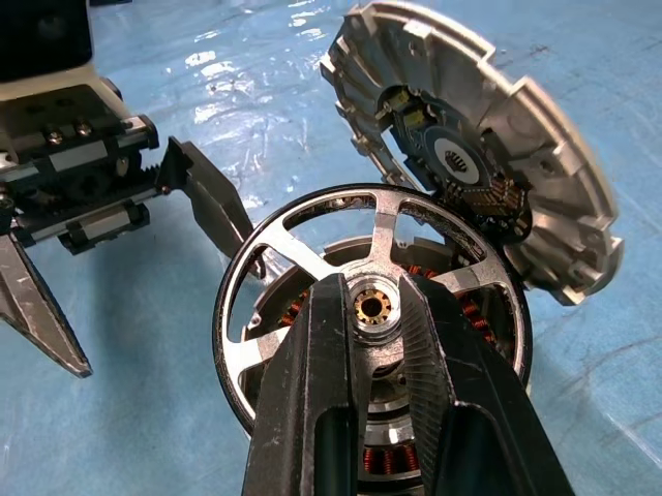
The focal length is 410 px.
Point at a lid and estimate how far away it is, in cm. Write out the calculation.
Position in the image: (488, 144)
Opposite edges: (336, 37), (622, 248)
Size in pixels = √((622 − 336)² + (248 − 37)²) = 355 px
Actual size ≈ 9.0 cm
Distance from the camera = focal length × actual size / size in pixels = 410 × 9.0 / 355 = 10.4 cm
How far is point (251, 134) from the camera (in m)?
0.300
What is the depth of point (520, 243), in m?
0.110
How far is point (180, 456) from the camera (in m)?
0.150
